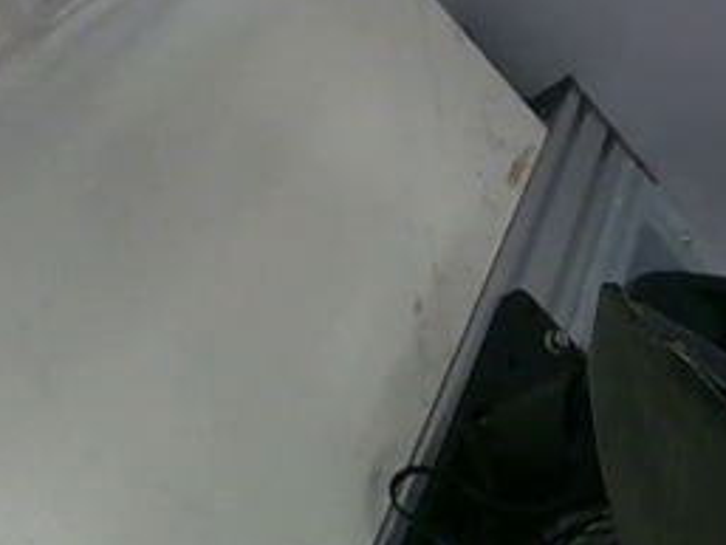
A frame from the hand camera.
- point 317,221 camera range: 54.2 centimeters
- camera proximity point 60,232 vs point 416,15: point 60,232
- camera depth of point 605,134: 75.8 centimeters
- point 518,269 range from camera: 63.6 centimeters
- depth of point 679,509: 11.9 centimeters
